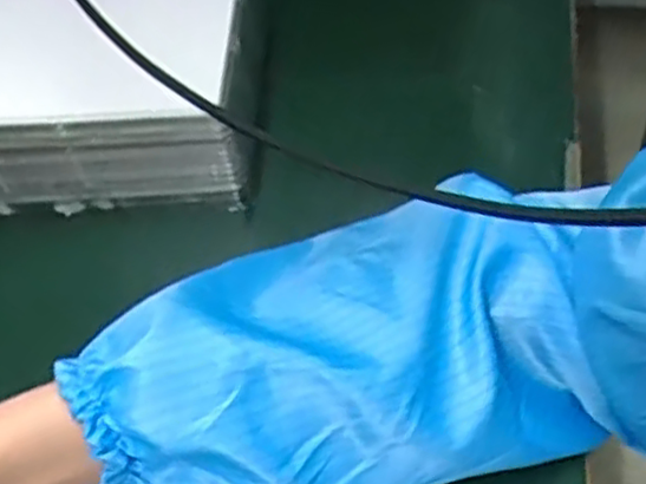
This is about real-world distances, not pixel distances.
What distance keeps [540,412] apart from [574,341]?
0.132 feet

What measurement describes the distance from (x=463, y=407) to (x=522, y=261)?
6.3 cm

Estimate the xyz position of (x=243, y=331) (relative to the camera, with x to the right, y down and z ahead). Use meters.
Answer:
(-0.028, 0.033, 0.288)

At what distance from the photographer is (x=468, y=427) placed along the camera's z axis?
29.0cm

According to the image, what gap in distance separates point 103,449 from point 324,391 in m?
0.08

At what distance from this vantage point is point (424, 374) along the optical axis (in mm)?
288

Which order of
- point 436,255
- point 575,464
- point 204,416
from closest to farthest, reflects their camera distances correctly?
1. point 204,416
2. point 436,255
3. point 575,464

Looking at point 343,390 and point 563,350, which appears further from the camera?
point 563,350

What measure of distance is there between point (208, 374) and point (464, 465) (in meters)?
0.11

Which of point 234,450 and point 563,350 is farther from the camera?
point 563,350

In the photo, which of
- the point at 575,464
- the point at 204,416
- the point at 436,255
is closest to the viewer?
the point at 204,416

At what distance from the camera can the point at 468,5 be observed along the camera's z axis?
0.62 meters

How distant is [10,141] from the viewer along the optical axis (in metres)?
0.44

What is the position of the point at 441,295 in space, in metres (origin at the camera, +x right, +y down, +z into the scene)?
(0.046, 0.021, 0.304)

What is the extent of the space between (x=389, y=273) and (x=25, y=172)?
0.24m

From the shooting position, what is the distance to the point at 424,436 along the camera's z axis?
0.29 m

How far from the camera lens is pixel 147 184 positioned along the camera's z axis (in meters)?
0.46

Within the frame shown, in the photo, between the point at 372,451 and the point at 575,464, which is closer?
the point at 372,451

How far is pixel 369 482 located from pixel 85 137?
248mm

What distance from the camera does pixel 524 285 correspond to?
309 mm

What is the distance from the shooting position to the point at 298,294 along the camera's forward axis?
312 mm

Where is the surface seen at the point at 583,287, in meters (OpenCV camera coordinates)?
(0.100, 0.018, 0.297)

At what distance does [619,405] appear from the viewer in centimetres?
31.4
